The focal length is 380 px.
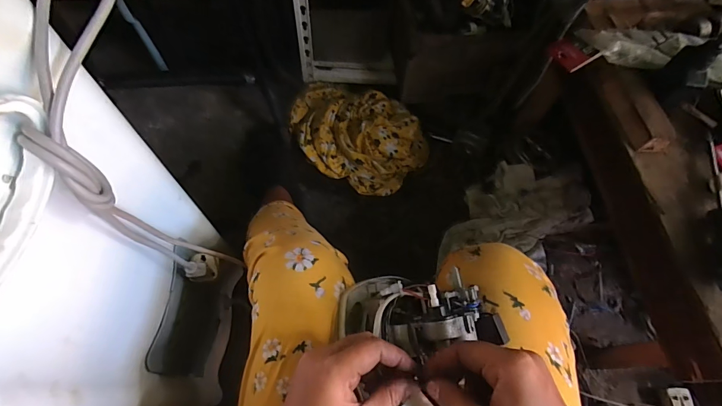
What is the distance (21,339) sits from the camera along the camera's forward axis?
24.4cm

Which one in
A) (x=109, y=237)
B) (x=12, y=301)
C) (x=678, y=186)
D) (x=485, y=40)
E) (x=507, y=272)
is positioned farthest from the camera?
(x=485, y=40)

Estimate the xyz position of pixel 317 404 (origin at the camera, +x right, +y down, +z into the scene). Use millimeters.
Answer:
(-29, 136, 253)

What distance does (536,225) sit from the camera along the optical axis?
2.625 ft

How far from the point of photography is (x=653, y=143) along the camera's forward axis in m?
0.534

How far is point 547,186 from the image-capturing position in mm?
805

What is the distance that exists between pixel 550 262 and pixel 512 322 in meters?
0.537

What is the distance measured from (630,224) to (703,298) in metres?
0.132

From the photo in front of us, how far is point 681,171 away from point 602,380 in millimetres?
420

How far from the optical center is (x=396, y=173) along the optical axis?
2.828 feet

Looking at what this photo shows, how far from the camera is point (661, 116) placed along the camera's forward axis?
52.7cm

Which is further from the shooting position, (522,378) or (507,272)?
(507,272)

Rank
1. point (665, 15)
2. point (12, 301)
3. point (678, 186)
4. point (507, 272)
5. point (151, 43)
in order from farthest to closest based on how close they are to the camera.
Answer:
point (151, 43) → point (665, 15) → point (678, 186) → point (507, 272) → point (12, 301)

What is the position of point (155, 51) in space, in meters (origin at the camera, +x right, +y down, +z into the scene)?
(-0.481, -0.354, 0.878)

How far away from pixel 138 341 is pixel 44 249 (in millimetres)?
160

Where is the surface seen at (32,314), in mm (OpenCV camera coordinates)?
(-220, 75, 252)

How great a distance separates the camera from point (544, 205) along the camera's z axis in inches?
30.87

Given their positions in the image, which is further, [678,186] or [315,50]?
[315,50]

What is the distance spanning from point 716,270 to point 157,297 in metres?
0.657

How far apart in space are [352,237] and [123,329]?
53.4cm

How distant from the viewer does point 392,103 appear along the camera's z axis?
91.8cm

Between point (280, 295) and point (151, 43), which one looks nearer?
point (280, 295)

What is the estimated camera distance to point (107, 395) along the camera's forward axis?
324 mm
